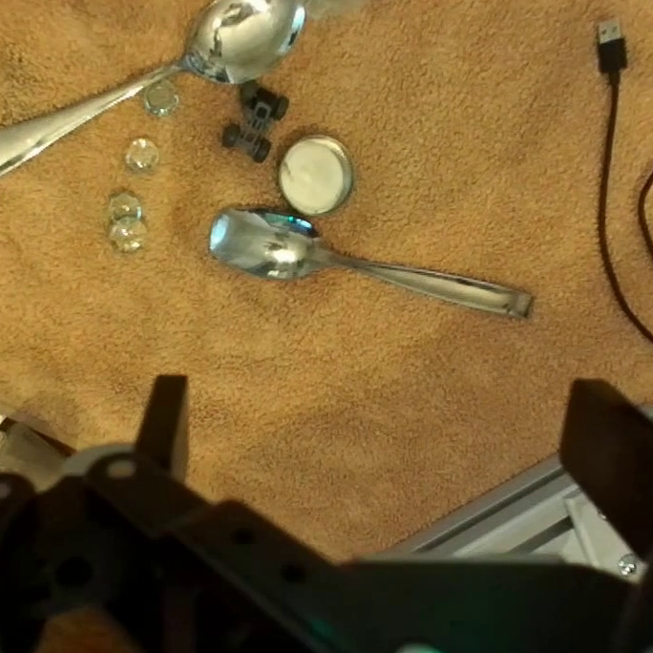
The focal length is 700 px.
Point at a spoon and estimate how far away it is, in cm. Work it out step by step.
Position in the image: (267, 242)
Opposite edges: (211, 231), (530, 305)
Apparent size = sqrt((530 - 211)^2 + (305 - 231)^2) = 327 px
Physical size ≈ 19.7 cm
Depth = focal length * physical size / apparent size = 700 * 19.7 / 327 = 42.2 cm
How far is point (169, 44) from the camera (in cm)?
36.6
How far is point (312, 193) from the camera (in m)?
0.39
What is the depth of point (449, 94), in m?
0.40
